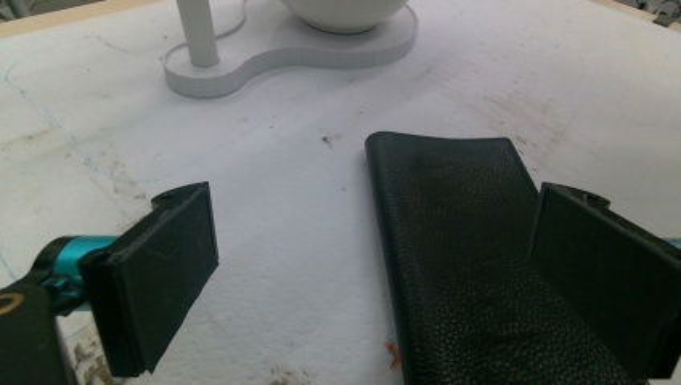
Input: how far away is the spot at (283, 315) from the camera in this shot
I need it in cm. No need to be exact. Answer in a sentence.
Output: Relative to the camera, the spot at (283, 315) sits at a depth of 15 cm.
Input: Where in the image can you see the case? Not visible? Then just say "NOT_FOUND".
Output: (458, 241)
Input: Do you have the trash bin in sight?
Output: No
